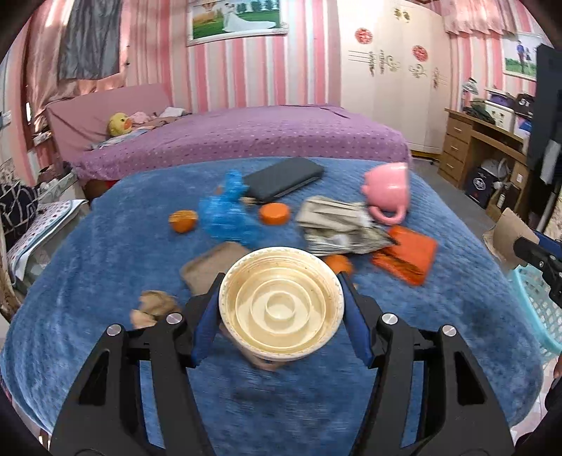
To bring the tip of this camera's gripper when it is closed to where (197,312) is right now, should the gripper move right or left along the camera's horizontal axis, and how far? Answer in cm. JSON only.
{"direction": "left", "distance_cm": 3.4}

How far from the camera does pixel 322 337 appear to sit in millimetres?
85

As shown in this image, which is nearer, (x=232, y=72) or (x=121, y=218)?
(x=121, y=218)

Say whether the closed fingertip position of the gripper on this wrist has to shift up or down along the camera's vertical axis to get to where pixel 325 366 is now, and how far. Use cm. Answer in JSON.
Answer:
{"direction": "down", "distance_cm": 7.3}

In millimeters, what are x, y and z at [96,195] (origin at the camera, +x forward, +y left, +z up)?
(1022, 1197, 181)

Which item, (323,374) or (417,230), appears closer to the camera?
(323,374)

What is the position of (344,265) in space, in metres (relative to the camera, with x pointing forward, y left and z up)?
(0.196, -0.060, -0.039)

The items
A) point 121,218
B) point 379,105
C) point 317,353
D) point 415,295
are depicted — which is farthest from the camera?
point 379,105

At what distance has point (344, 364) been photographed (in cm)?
13.5

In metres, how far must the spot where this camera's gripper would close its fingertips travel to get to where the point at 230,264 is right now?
0.111

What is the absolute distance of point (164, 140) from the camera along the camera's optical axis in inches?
39.49

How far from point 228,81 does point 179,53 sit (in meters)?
0.884

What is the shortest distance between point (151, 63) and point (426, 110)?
358.7 centimetres

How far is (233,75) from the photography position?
230.7 cm

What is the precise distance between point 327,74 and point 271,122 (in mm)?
1949

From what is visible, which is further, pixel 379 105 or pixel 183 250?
pixel 379 105

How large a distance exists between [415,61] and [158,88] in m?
3.245

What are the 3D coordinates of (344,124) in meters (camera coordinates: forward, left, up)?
(1.020, -0.332, 0.516)

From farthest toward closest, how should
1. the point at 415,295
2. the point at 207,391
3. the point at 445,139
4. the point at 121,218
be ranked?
the point at 445,139
the point at 121,218
the point at 415,295
the point at 207,391

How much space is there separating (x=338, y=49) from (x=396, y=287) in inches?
100.25

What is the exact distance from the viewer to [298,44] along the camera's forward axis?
2065 mm

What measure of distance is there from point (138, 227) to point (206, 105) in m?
2.864

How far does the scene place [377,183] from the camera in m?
0.291

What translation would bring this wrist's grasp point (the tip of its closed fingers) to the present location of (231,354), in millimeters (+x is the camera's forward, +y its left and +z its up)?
(15, 39, -68)

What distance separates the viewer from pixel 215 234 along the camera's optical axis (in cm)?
23.2

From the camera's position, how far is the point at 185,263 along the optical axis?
0.232 meters

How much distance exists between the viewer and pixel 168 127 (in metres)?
1.433
